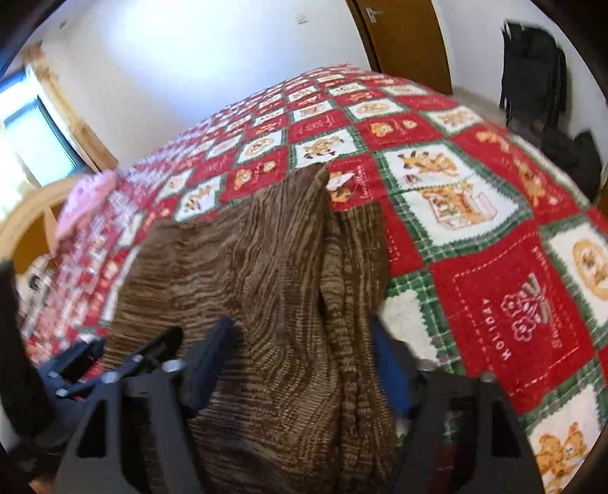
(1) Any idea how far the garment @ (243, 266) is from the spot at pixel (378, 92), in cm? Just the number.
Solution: 43.3
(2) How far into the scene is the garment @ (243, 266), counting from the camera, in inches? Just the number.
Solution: 5.4
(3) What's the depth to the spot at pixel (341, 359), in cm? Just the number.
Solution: 9.7
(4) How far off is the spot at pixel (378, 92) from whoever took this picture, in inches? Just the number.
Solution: 13.6
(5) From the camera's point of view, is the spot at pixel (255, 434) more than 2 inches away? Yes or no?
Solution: Yes.
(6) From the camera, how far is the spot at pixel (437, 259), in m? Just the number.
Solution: 0.118
